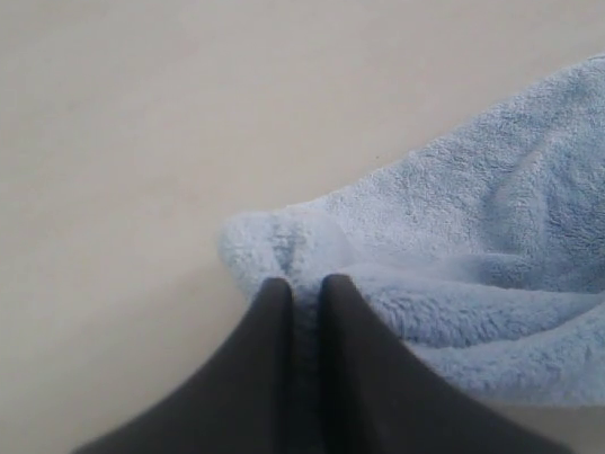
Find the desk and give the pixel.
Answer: x=115, y=119
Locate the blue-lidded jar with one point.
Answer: I don't see the blue-lidded jar anywhere in the frame.
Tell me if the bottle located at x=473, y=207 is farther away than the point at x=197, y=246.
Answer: I'd need a view that shows the bottle, and this one doesn't.
